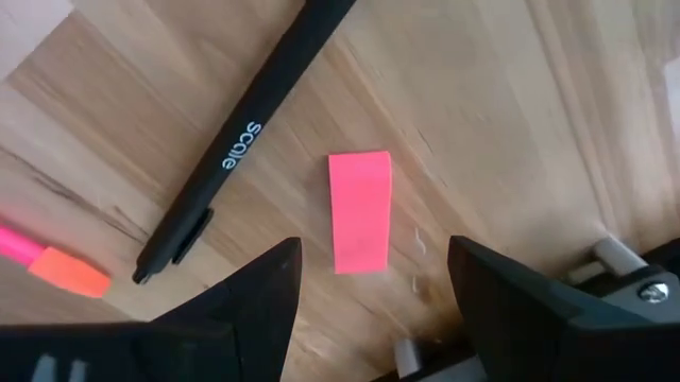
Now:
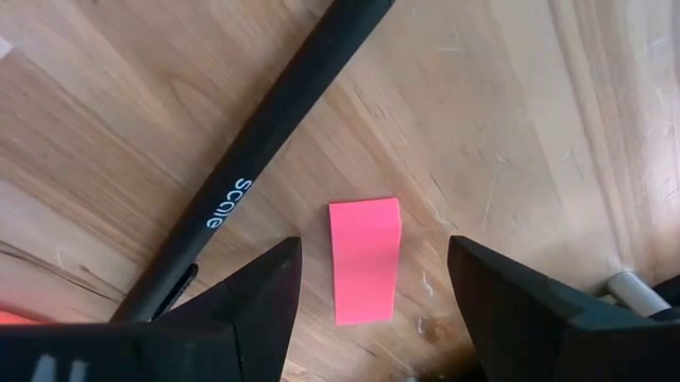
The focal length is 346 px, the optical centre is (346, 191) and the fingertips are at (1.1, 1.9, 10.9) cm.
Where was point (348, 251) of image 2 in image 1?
[345, 202]
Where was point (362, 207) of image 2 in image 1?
[358, 159]
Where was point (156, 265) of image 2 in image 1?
[177, 208]
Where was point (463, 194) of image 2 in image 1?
[449, 150]
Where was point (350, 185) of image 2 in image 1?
[346, 137]
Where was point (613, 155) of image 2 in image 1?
[588, 117]
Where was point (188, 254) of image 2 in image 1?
[204, 197]
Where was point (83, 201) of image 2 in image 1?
[120, 146]
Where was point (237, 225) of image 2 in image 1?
[248, 172]
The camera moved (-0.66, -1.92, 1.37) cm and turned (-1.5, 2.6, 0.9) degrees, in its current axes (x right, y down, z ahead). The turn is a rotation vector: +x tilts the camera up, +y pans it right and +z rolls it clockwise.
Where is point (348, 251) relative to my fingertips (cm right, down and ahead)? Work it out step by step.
Same point in image 1: (345, 202)
Lens distortion: small
Without the rotation = (345, 202) rotated by (1.5, -2.6, -0.9) degrees = (329, 193)
Parallax in y = 193 - 251 = -58 px
Pixels from centre = 193 - 191 = 2 px
Depth = (focal length * move down - pixels from centre * move ahead) / parallax = (346 * (-1.92) - 2 * 1.37) / (-58) = (-664.32 - 2.74) / (-58) = -667.06 / (-58) = 11.5 cm
Right of the camera = (x - centre x) * depth / focal length = (348 - 346) * 11.5 / 346 = 0.1 cm
Down from the camera = (y - centre y) * depth / focal length = (251 - 191) * 11.5 / 346 = 2.0 cm
From the fingertips = (right, down, depth) - fingertips = (0.1, 2.0, 11.5) - (1.1, 1.9, 10.9) = (-1.0, 0.1, 0.6) cm
Between the fingers? yes
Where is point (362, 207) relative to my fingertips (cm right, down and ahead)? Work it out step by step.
Same point in image 1: (358, 159)
Lens distortion: small
Without the rotation = (358, 159) rotated by (1.5, -2.6, -0.9) degrees = (342, 150)
Parallax in y = 150 - 207 = -57 px
Pixels from centre = 150 - 191 = -41 px
Depth = (focal length * move down - pixels from centre * move ahead) / parallax = (346 * (-1.92) - (-41) * 1.37) / (-57) = (-664.32 - (-56.17)) / (-57) = -608.15 / (-57) = 10.7 cm
Right of the camera = (x - centre x) * depth / focal length = (362 - 346) * 10.7 / 346 = 0.5 cm
Down from the camera = (y - centre y) * depth / focal length = (207 - 191) * 10.7 / 346 = 0.5 cm
From the fingertips = (right, down, depth) - fingertips = (0.5, 0.5, 10.7) - (1.1, 1.9, 10.9) = (-0.6, -1.4, -0.2) cm
Between the fingers? maybe
